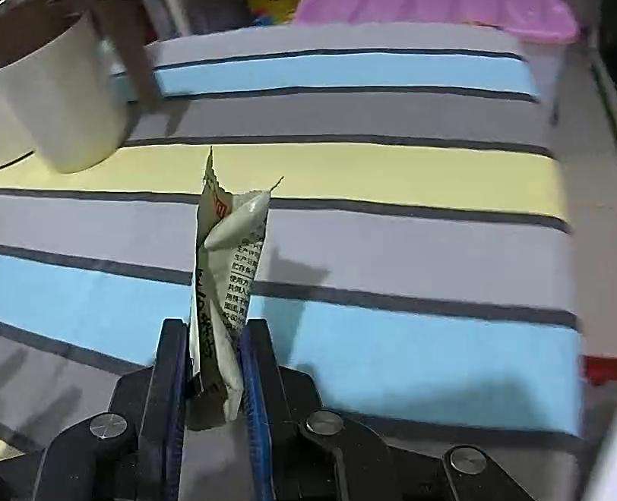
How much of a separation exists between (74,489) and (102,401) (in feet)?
0.447

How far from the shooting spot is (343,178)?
242 mm

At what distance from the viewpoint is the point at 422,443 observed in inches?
6.08

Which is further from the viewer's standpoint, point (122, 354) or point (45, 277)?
point (45, 277)

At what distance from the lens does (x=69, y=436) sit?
6.9cm

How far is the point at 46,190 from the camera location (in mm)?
284

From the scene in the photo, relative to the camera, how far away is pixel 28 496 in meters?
0.060

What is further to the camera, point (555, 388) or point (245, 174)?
point (245, 174)

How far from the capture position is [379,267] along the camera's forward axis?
0.673 ft

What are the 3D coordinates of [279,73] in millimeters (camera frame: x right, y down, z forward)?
(-18, -127, 320)

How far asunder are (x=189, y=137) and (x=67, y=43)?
100 millimetres

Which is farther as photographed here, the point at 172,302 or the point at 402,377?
the point at 172,302

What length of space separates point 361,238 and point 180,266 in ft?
0.290

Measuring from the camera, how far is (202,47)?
370 millimetres

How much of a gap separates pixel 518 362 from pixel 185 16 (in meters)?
1.023

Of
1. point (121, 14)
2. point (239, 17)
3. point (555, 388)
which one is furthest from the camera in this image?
point (239, 17)

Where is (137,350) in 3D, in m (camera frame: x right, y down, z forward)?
(-0.075, 0.046, 0.195)

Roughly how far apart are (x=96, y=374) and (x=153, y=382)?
121mm

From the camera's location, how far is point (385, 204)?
0.227m

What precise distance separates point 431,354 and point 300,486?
0.115 meters

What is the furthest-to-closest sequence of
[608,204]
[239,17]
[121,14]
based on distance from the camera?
[239,17] > [608,204] > [121,14]

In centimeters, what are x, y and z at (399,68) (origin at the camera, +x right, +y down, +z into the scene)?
(6.6, -12.1, 29.8)

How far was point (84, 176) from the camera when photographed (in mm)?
288
